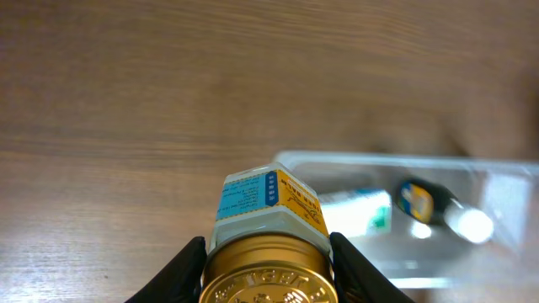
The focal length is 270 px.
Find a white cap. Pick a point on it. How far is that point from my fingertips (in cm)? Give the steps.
Where the fingertips would meet: at (267, 248), depth ≈ 9.5 cm
White cap: at (470, 223), depth ≈ 26.4 cm
Forward = object depth − fingertip depth = 26.4 − 9.5 = 16.9 cm
Right of the fingertips ≈ 19.6 cm
Down from the fingertips ≈ 3.6 cm
Straight-line distance = √(forward² + right² + down²) = √(16.9² + 19.6² + 3.6²) = 26.1 cm
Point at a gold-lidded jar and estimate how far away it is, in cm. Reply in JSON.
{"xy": [266, 268], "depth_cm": 6.9}
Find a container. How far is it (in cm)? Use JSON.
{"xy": [425, 259], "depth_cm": 39.8}
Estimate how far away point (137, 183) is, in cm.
33.6
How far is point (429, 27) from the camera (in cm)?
35.6
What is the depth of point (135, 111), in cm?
32.6
